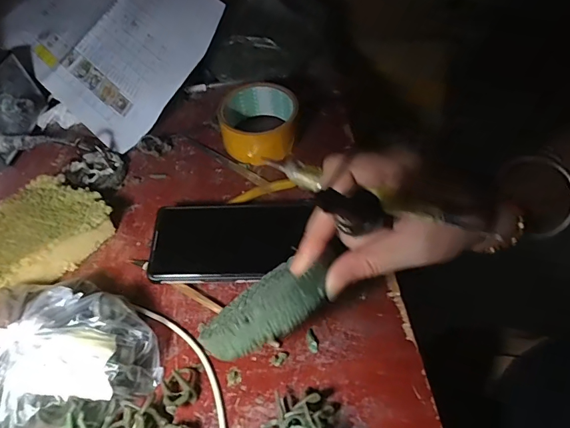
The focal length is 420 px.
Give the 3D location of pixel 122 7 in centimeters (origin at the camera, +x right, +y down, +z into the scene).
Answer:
(-20.3, -25.9, 52.3)

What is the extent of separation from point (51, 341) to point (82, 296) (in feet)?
0.124

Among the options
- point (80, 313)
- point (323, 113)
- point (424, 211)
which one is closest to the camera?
point (424, 211)

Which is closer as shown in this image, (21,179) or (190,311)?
(190,311)

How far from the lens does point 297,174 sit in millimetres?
270

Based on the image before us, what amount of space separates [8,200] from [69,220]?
0.227ft

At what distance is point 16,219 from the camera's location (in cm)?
37.4

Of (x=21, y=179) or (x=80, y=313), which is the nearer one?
(x=80, y=313)

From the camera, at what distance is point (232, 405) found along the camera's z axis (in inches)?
11.88

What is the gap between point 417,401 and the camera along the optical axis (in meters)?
0.296

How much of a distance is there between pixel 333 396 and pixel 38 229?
0.284 metres

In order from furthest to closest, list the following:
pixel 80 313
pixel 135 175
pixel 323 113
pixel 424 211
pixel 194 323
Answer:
pixel 323 113
pixel 135 175
pixel 194 323
pixel 80 313
pixel 424 211

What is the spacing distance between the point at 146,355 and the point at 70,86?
36.7cm

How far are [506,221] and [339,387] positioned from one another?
164 mm

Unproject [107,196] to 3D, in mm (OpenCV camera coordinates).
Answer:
(-187, -18, 438)

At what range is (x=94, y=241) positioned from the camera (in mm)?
397

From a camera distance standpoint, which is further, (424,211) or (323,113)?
(323,113)

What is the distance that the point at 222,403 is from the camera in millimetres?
303

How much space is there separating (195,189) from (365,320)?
0.729ft

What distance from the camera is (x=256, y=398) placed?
30.4 centimetres

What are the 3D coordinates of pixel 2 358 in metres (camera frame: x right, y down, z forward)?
(-0.186, 0.095, 0.274)

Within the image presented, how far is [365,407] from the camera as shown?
296 millimetres

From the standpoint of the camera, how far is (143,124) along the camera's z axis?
1.591 ft
